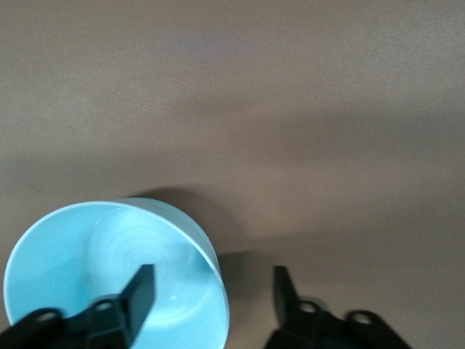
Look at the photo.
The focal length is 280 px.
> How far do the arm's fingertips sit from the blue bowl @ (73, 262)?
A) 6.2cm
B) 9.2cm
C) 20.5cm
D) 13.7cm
B) 9.2cm
